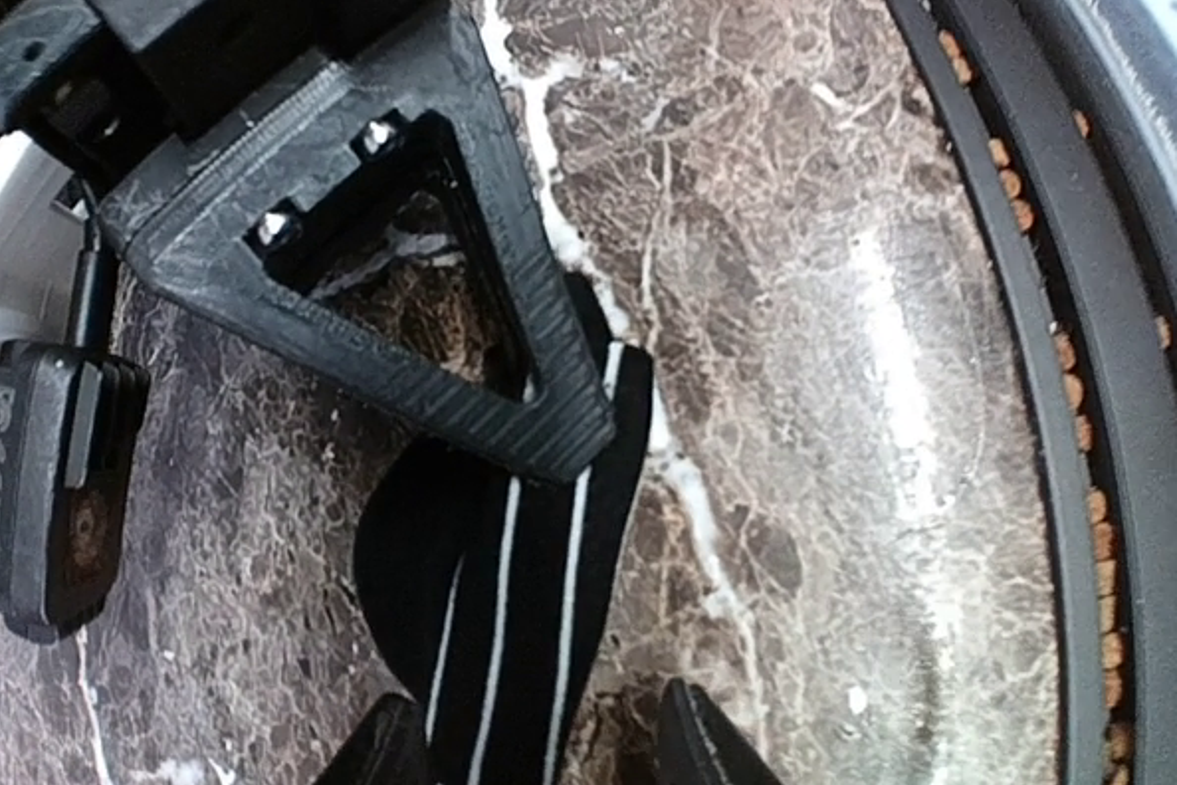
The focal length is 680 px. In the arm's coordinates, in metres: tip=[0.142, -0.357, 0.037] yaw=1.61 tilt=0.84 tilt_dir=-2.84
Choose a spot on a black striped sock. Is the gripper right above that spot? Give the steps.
Black striped sock: pixel (502, 615)
Where the gripper would land: (574, 697)
Error right in the image ~ -0.012 m
Error up in the image ~ 0.015 m
Image right, in the arm's axes = (cos(yaw), sin(yaw)) = (cos(1.61), sin(1.61)) = (-0.039, 0.999)
Image up, in the arm's axes = (-sin(yaw), cos(yaw)) = (-0.999, -0.039)
Move = error right * image right + error up * image up = -0.012 * (-0.039, 0.999) + 0.015 * (-0.999, -0.039) = (-0.015, -0.013) m
Goal = tip + move = (0.142, -0.357) + (-0.015, -0.013) = (0.127, -0.370) m
Length of the move = sqrt((-0.015)**2 + (-0.013)**2) = 0.01985 m
Lined up (within 0.02 m)? 0.01985 < 0.02, so yes
